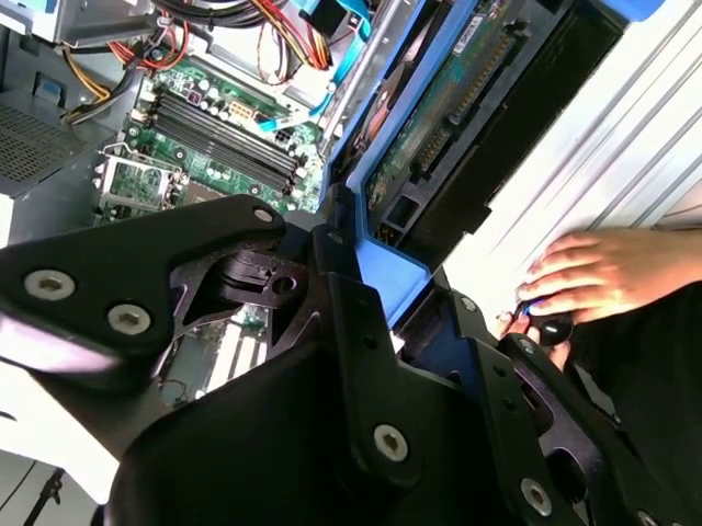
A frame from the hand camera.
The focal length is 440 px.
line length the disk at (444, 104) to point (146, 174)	14.3 in
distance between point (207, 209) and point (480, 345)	2.8 in
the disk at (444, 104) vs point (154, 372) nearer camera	Point (154, 372)
